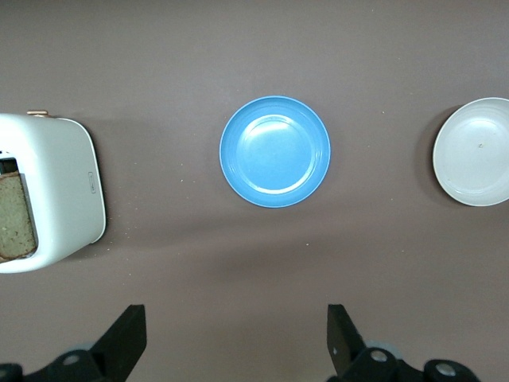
The blue plate at (x=274, y=147) sits 43.0 cm from the gripper's fingertips.
The bread slice at (x=18, y=244) sits 38.2 cm from the gripper's fingertips.
